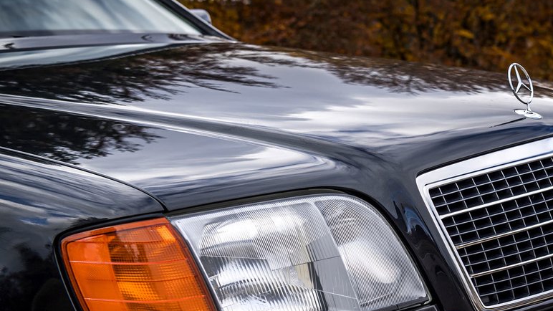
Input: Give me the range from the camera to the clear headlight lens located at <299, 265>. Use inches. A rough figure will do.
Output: Estimated at 79 inches.
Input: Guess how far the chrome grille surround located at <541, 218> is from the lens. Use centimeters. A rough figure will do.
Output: 229 centimeters or so.
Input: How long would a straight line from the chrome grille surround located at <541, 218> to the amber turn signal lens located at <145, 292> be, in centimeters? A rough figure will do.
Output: 82 centimeters
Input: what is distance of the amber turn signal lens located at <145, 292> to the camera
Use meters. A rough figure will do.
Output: Looks like 1.91 meters.
